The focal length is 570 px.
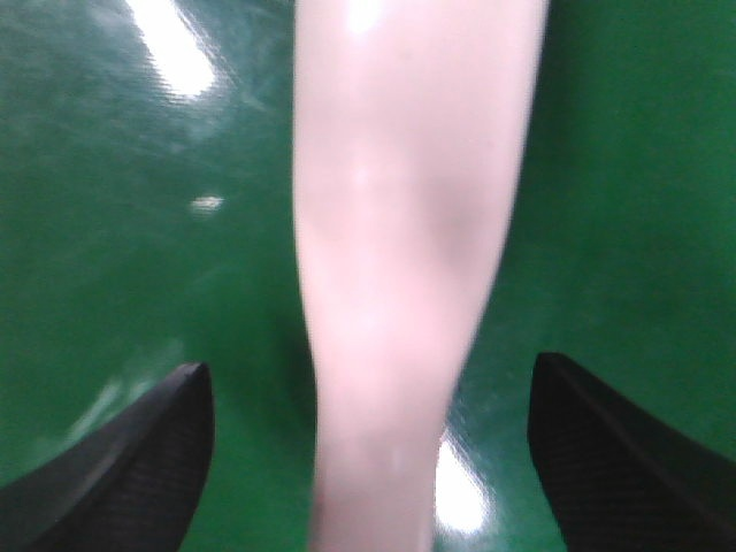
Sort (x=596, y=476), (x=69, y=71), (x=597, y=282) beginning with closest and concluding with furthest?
(x=596, y=476) → (x=69, y=71) → (x=597, y=282)

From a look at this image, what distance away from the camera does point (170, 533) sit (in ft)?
0.317

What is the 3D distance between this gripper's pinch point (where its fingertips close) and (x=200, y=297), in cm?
6.7

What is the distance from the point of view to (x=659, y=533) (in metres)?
0.072

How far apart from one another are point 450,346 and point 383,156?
0.036 m

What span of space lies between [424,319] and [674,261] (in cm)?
9.9

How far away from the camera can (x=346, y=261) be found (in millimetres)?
102

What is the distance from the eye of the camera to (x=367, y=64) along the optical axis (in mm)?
93

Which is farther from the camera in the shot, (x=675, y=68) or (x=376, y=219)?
(x=675, y=68)

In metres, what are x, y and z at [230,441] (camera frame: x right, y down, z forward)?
(-0.043, 0.058, 0.179)

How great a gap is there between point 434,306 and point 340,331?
1.8 cm

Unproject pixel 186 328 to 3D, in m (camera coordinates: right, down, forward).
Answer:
(-0.053, 0.021, 0.167)

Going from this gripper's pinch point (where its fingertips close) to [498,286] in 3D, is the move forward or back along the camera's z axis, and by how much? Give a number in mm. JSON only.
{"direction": "forward", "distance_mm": 44}

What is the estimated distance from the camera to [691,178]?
15.6 centimetres

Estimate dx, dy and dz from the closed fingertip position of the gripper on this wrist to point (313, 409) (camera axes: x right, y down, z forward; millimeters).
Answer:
(-17, 18, 56)

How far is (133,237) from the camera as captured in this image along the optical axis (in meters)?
0.158

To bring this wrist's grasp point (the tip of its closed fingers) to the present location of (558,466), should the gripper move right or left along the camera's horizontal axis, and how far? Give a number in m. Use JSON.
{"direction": "right", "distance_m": 0.034}

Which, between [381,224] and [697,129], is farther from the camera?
[697,129]

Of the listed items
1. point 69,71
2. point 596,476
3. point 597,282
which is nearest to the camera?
point 596,476

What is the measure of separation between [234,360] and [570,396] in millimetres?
104

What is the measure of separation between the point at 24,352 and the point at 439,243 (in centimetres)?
13.6

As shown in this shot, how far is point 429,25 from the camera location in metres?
0.090

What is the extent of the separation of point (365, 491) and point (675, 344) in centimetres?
11.5

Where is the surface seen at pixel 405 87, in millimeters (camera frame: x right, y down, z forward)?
(6, -27, 92)

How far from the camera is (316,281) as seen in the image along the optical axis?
0.104 m

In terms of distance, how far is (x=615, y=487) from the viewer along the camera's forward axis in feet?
0.273
